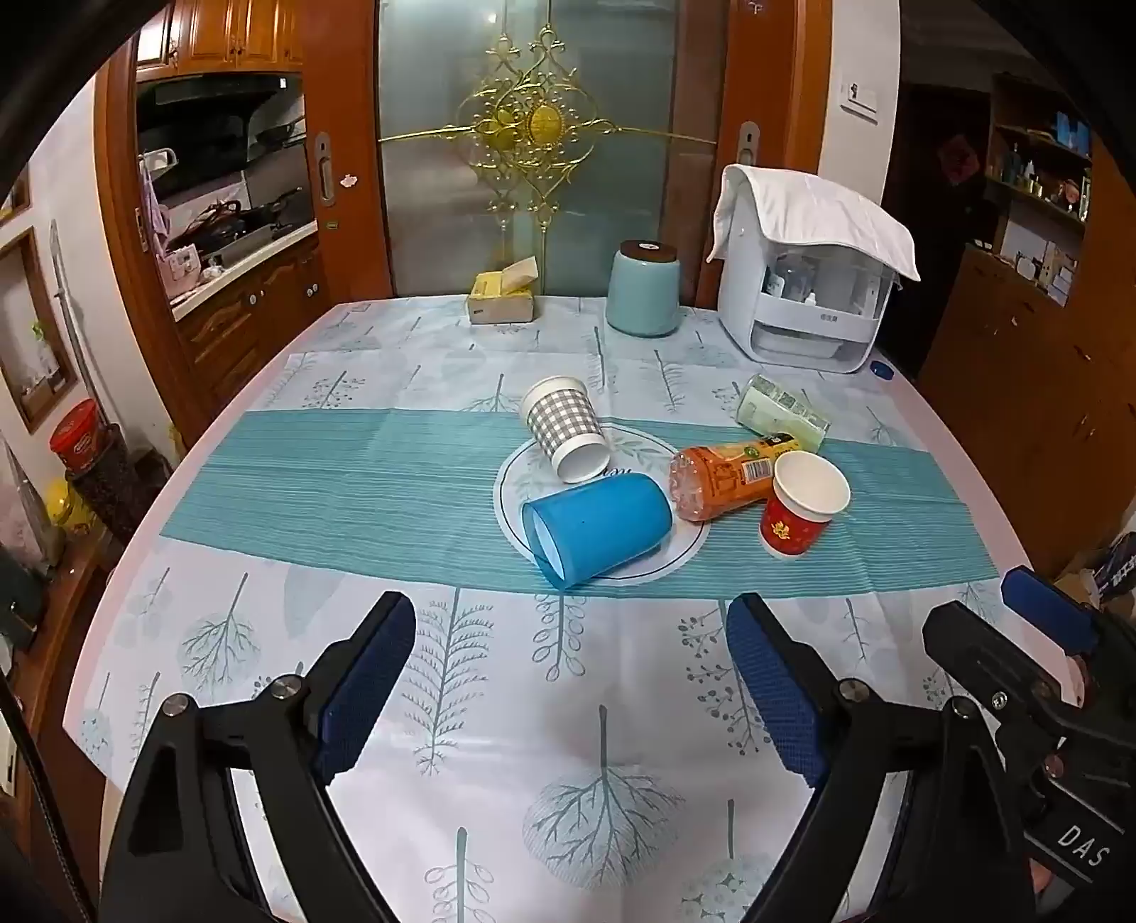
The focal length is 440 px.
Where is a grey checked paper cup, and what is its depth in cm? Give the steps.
Pixel: (558, 412)
Edges: (537, 441), (596, 417)
Size in the image = √((596 - 537)² + (441 - 417)²) = 64 px
True size ≈ 5.8 cm
Distance from the camera = focal length · true size / size in the image = 440 · 5.8 / 64 = 39.9 cm
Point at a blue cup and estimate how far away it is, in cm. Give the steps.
Pixel: (586, 530)
Edges: (581, 485), (616, 566)
Size in the image = √((616 - 581)² + (566 - 485)²) = 88 px
True size ≈ 6.5 cm
Distance from the camera = focal length · true size / size in the image = 440 · 6.5 / 88 = 32.5 cm
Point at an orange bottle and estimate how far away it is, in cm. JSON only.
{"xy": [711, 478], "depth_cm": 33.8}
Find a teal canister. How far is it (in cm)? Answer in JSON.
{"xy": [645, 273], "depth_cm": 56.2}
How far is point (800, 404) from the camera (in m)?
0.42
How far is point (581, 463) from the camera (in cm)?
39.3
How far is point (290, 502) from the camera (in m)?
0.38
